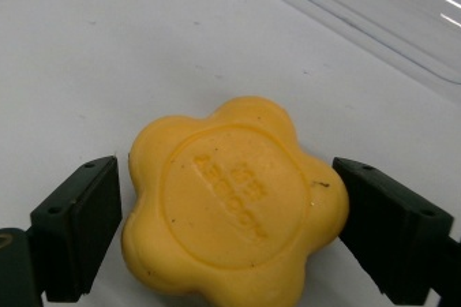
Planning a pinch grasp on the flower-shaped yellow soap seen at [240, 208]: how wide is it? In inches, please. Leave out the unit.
2.0
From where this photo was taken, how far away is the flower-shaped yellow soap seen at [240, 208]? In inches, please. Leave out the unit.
3.1
